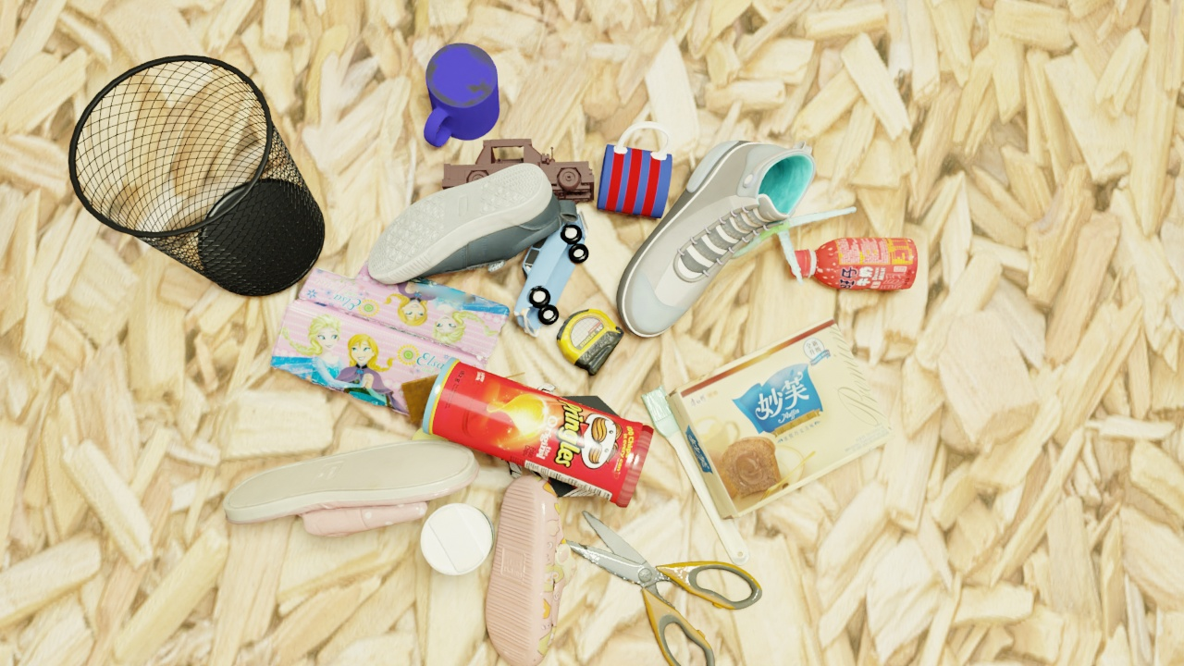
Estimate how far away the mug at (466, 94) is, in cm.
97.9
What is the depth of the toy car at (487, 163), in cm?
97.5
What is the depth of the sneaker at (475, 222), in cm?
93.7
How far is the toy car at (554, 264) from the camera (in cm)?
95.8
